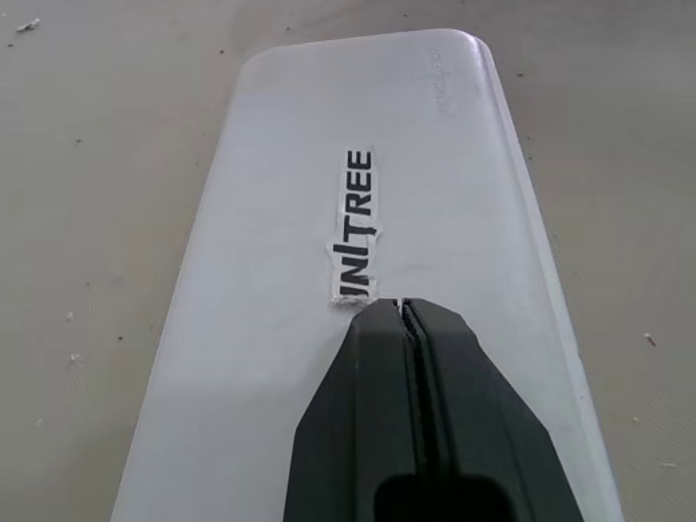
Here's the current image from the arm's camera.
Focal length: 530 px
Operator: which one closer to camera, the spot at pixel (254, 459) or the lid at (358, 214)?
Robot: spot at pixel (254, 459)
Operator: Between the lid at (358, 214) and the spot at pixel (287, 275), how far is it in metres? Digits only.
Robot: 0.02
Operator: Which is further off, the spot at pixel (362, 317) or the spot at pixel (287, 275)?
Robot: spot at pixel (287, 275)
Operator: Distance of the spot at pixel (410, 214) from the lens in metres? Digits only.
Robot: 0.12
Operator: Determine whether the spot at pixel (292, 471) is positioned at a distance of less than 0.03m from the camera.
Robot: no
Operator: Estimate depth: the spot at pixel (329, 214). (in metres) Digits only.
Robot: 0.12
